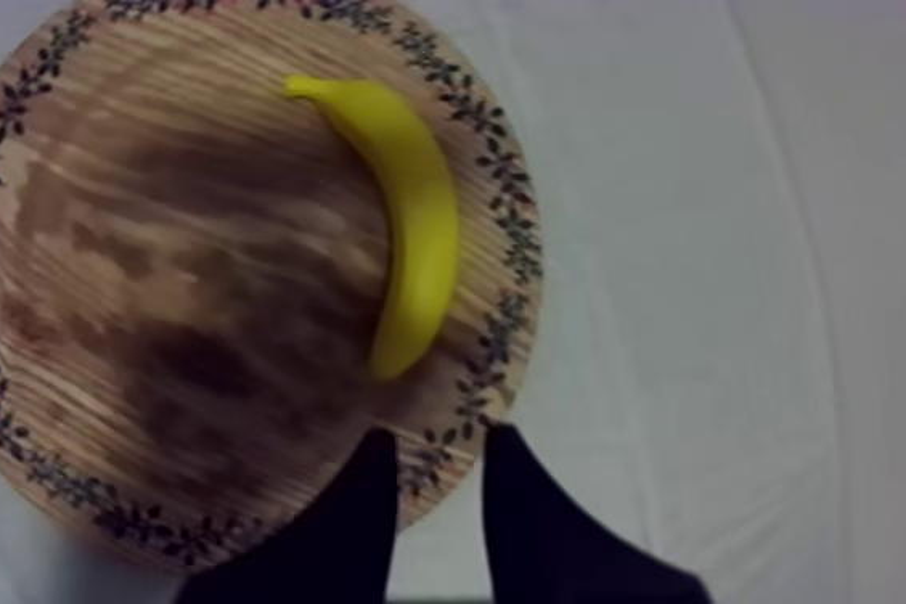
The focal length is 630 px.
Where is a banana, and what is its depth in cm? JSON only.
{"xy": [415, 227], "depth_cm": 27.1}
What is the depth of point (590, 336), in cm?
34.1
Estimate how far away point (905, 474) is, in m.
0.392
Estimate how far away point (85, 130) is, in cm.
24.6
